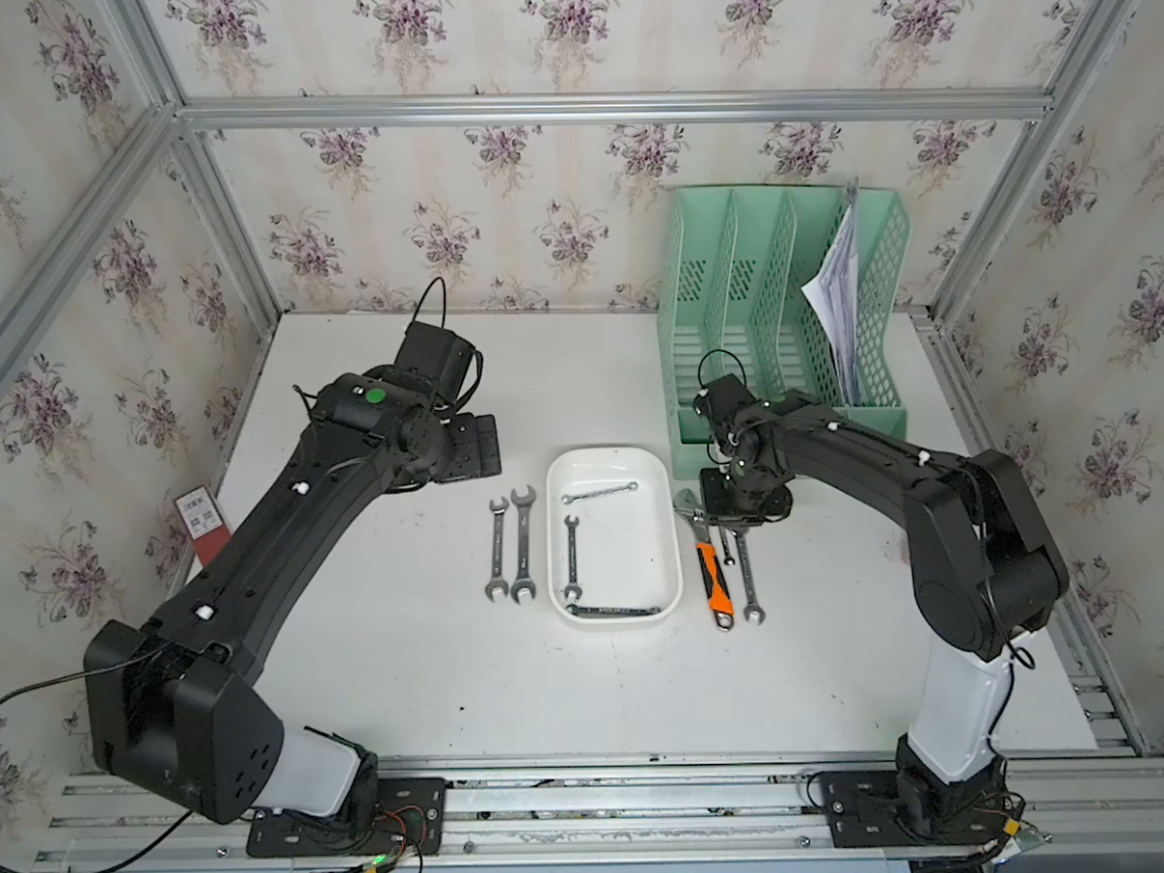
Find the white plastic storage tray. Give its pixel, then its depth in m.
(612, 552), 0.948 m
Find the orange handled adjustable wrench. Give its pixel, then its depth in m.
(718, 598), 0.902 m
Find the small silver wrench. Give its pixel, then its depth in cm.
(497, 583), 91.5 cm
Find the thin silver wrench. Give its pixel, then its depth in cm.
(573, 588), 90.4 cm
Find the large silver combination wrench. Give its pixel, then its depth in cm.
(525, 586), 91.0 cm
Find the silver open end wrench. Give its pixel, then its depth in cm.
(753, 609), 89.4 cm
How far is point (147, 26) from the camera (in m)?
0.866
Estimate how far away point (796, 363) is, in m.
1.159
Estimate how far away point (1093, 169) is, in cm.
93.4
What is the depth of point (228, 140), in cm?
101.4
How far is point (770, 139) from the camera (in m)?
1.046
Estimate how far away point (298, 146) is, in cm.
101.9
